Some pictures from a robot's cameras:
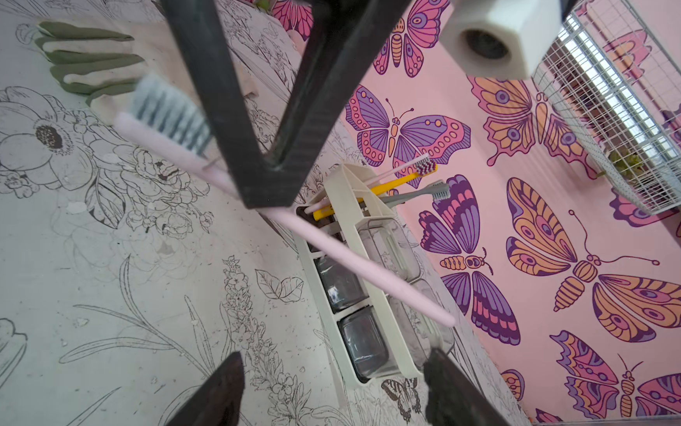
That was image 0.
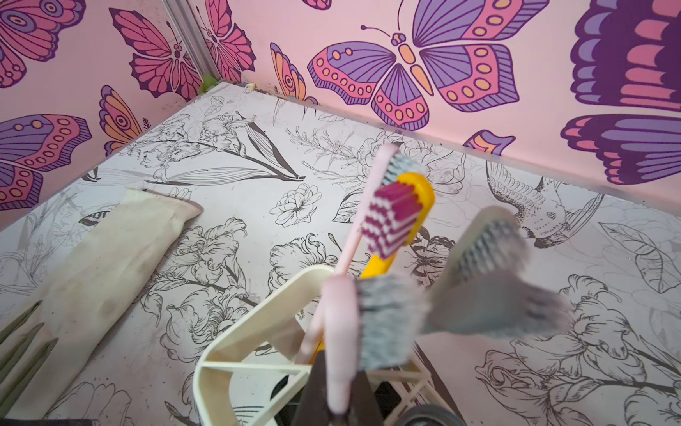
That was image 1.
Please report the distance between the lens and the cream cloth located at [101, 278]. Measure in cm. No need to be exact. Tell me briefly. Around 27 centimetres.
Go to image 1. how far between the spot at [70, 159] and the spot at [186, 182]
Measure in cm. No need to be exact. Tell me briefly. approx 29 centimetres
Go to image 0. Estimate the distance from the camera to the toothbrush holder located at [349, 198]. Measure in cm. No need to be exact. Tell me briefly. About 30 centimetres.
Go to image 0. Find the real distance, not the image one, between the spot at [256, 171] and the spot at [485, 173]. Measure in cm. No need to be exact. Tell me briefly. 58 centimetres
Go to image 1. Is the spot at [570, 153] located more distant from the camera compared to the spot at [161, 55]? No
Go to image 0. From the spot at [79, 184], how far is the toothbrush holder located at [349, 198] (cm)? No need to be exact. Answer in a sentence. That's roughly 25 centimetres.
